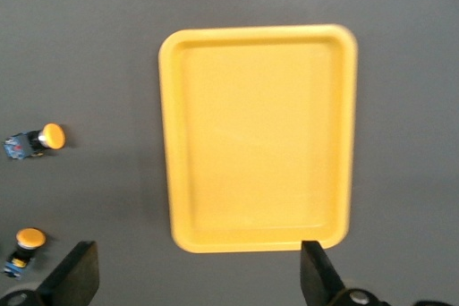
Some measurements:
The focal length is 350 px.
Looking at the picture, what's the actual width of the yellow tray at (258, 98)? 0.268 m
